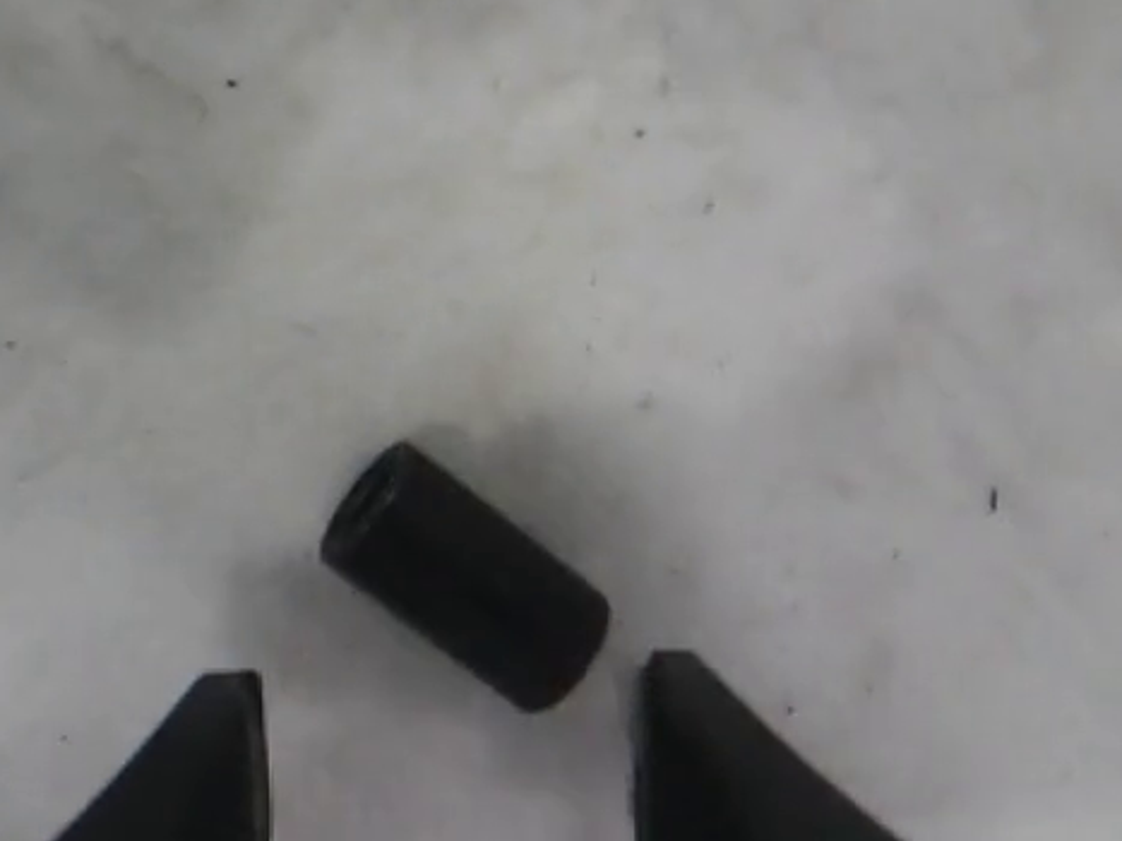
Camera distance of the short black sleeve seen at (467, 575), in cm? 15.1
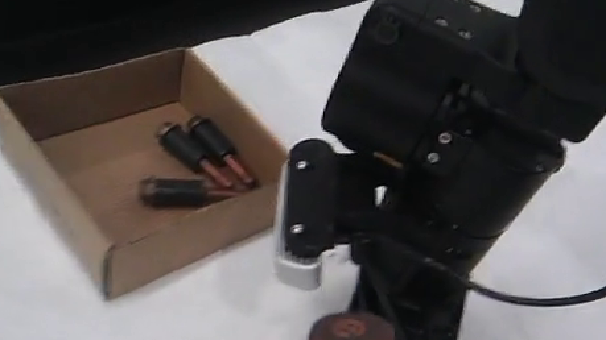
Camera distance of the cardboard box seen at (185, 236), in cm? 42.5
